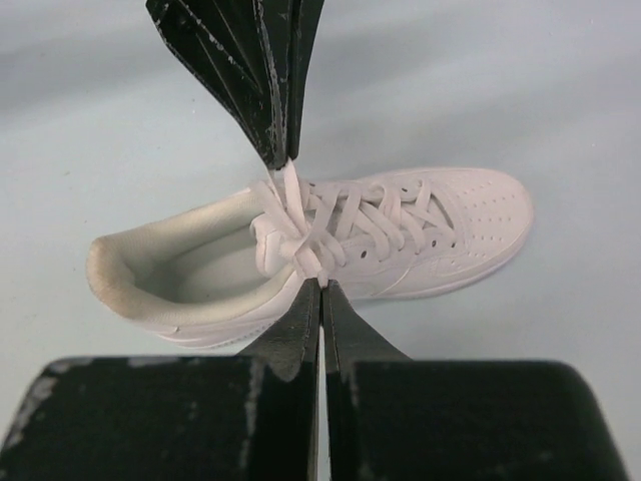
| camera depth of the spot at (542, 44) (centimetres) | 37.6 |
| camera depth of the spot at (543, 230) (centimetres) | 31.4 |
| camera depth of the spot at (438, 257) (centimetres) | 23.7 |
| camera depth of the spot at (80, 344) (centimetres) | 28.4 |
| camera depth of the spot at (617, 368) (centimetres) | 28.0 |
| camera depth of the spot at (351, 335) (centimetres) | 9.2 |
